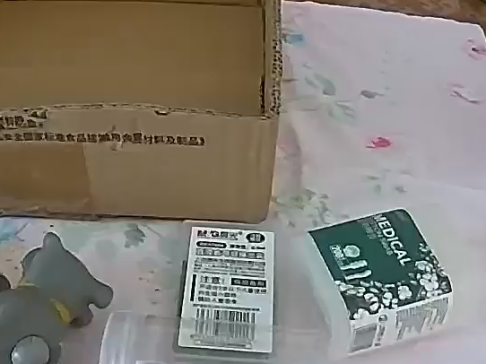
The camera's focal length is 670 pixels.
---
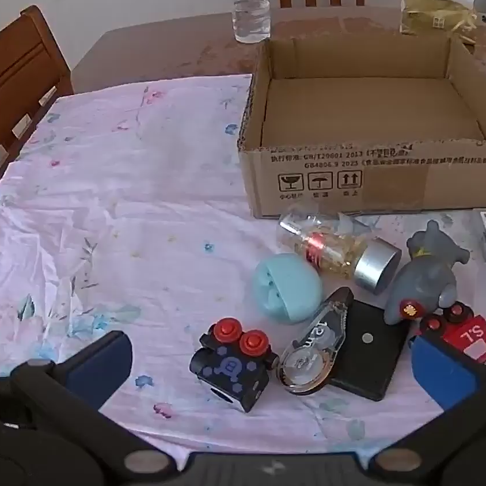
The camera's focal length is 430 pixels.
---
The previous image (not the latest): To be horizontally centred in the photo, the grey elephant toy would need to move right.
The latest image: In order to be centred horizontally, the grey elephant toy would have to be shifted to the left.
